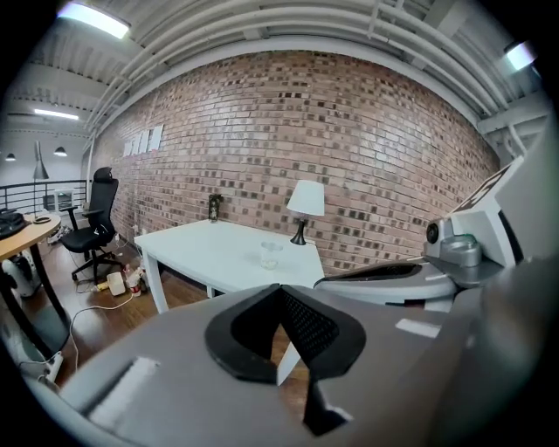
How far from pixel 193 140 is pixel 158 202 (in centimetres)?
74.6

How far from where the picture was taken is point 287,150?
82.9 centimetres

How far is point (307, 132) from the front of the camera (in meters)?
0.788

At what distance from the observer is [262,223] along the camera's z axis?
936 millimetres

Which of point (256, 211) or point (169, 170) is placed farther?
point (169, 170)

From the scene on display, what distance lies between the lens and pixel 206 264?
1.313 ft

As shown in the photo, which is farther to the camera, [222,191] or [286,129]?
[222,191]

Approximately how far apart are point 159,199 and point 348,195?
5.728ft

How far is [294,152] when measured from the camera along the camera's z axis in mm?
824

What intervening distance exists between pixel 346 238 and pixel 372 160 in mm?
577

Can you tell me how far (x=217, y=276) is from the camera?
35.9 centimetres

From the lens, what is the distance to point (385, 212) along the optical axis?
0.777 meters

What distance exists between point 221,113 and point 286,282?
1.293 meters

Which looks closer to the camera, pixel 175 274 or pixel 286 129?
pixel 286 129

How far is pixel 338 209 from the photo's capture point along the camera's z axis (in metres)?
0.833

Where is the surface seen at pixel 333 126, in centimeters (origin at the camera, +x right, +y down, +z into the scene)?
(36.9, -65.8, 75.1)

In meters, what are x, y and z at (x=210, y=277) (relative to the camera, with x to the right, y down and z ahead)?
(-0.202, 0.164, 0.347)

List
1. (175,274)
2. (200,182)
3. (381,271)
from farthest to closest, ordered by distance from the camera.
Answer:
1. (175,274)
2. (200,182)
3. (381,271)

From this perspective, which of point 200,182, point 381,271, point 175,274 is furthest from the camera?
point 175,274

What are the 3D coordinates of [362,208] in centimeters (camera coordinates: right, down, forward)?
(56.5, -9.2, 80.3)

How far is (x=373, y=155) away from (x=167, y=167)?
1782 millimetres

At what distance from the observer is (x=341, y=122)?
737mm

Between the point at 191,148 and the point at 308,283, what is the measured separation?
132.7 cm
